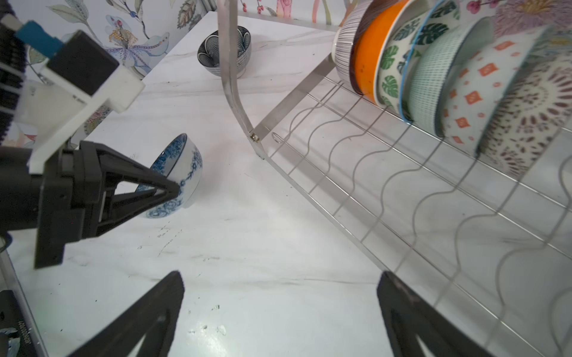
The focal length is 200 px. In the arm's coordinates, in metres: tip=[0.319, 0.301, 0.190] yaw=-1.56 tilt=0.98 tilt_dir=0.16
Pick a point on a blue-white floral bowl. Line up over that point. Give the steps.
Blue-white floral bowl: at (177, 162)
Where the gripper would land: (308, 284)
Offset right in the picture: about -0.135 m
Offset up in the picture: about 0.119 m
Picture right, in the arm's axes = (cos(yaw), sin(yaw)) = (cos(-1.56), sin(-1.56)) = (0.011, -1.000)
Picture up, in the arm's axes = (-sin(yaw), cos(yaw)) = (1.000, 0.011)
Move = offset right * picture right + offset up * picture up = -0.135 * (0.011, -1.000) + 0.119 * (1.000, 0.011) = (0.118, 0.136) m
New position = tip + move = (0.319, 0.301) + (0.118, 0.136) = (0.437, 0.437) m
Length of the move = sqrt(0.118^2 + 0.136^2) = 0.180 m
Lined up already (within 0.02 m)? 0.180 >= 0.02, so no
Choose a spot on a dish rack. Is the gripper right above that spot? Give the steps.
Dish rack: at (469, 231)
Where the gripper would land: (308, 284)
Offset right in the picture: about 0.189 m
Offset up in the picture: about 0.048 m
Picture right, in the arm's axes = (cos(yaw), sin(yaw)) = (cos(-1.56), sin(-1.56)) = (0.011, -1.000)
Picture up, in the arm's axes = (-sin(yaw), cos(yaw)) = (1.000, 0.011)
Move = offset right * picture right + offset up * picture up = 0.189 * (0.011, -1.000) + 0.048 * (1.000, 0.011) = (0.050, -0.188) m
New position = tip + move = (0.319, 0.301) + (0.050, -0.188) = (0.369, 0.113) m
Length of the move = sqrt(0.050^2 + (-0.188)^2) = 0.195 m
Lined up (within 0.02 m)? 0.195 >= 0.02, so no
